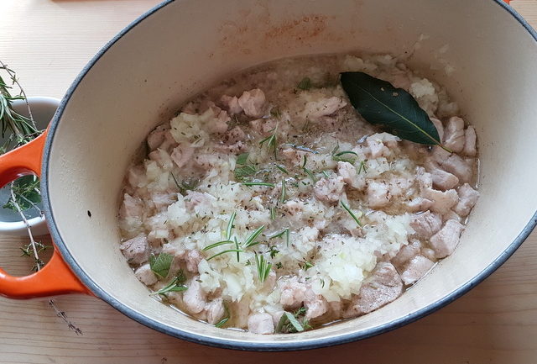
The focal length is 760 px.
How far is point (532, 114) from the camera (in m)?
0.450
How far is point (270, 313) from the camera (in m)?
0.454
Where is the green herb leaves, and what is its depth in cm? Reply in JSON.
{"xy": [389, 108], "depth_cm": 51.2}
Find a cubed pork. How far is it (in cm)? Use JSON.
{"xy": [446, 239], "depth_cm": 46.4}
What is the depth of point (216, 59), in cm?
53.2
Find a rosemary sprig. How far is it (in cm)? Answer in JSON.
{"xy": [226, 251], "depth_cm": 45.7}
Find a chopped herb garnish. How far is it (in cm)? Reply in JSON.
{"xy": [173, 285], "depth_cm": 46.4}
